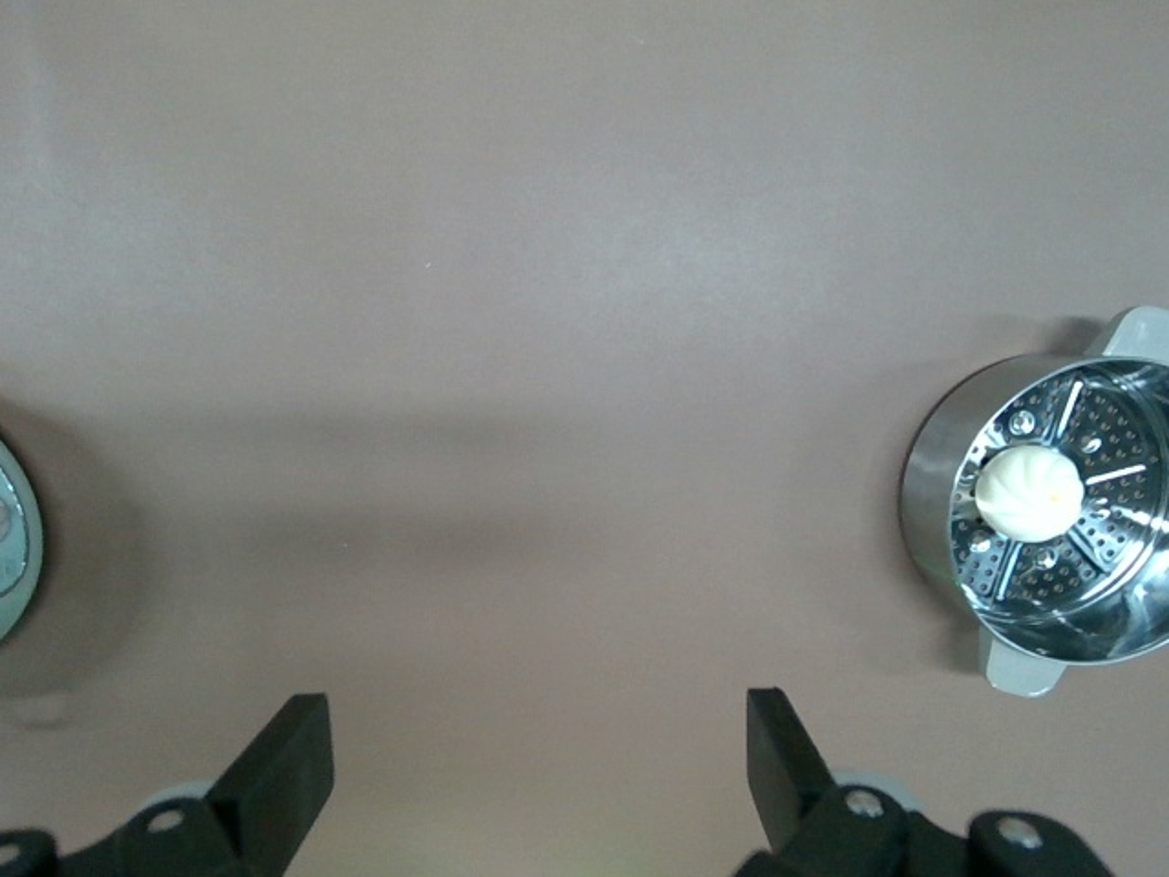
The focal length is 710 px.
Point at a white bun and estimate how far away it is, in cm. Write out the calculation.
Pixel: (1027, 490)
Opposite edges: (1029, 446), (1029, 541)
Size in the image = 541 - 446 = 95 px
Actual size ≈ 7.6 cm
Depth = focal length * actual size / size in the image = 710 * 7.6 / 95 = 56.8 cm
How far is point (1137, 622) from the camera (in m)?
0.554
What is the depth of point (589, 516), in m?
0.589
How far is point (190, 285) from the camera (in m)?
0.555
